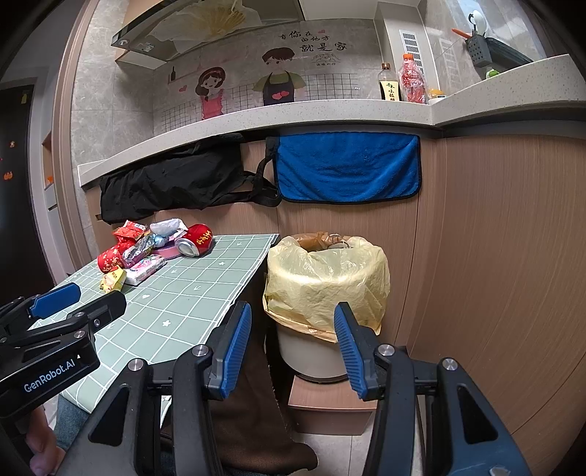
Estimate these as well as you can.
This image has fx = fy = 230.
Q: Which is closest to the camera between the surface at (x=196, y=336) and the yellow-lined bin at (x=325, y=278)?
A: surface at (x=196, y=336)
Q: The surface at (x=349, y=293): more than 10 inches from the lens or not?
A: Yes
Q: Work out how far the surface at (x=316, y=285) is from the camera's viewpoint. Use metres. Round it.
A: 0.36
